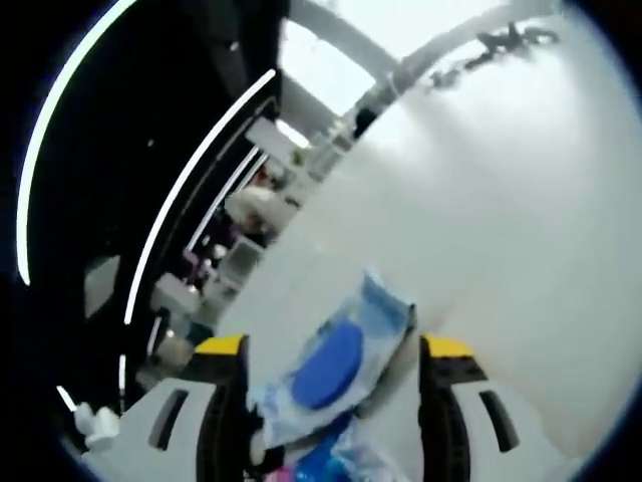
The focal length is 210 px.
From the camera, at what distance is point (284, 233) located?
94.3 centimetres

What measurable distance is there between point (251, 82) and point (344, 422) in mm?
4757

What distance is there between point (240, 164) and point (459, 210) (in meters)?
5.81

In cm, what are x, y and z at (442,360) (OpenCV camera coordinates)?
(5.0, 5.2, 7.6)

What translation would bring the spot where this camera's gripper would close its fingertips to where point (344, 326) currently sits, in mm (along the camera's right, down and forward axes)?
(2, 30, 83)

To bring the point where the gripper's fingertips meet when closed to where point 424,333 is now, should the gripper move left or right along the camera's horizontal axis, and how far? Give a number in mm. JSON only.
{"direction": "right", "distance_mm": 62}

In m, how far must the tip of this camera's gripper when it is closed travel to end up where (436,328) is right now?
0.07

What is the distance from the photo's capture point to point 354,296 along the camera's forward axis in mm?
234

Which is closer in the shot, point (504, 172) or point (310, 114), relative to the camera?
point (504, 172)

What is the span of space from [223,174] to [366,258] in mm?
5789

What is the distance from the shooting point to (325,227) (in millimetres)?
509

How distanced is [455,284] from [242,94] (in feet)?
15.31

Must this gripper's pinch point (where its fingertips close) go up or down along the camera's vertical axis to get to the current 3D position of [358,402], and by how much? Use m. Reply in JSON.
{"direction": "down", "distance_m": 0.068}

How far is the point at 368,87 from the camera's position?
2528mm

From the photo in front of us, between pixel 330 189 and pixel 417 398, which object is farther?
pixel 330 189

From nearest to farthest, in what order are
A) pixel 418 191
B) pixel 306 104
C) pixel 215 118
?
pixel 418 191 → pixel 215 118 → pixel 306 104

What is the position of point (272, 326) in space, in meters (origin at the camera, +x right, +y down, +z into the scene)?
(-0.121, 0.167, 0.398)

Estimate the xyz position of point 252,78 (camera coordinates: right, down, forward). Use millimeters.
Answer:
(-1556, -3239, 3015)

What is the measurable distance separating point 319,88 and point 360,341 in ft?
14.21

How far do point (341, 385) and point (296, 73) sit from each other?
4.61 metres

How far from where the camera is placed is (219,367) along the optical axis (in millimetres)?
68

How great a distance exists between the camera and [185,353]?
3.27 meters

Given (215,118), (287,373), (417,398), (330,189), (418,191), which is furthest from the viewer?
(215,118)

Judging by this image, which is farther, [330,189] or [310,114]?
[310,114]

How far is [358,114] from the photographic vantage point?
210.0 centimetres

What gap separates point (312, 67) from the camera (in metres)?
2.74

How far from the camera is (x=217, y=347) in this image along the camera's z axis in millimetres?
82
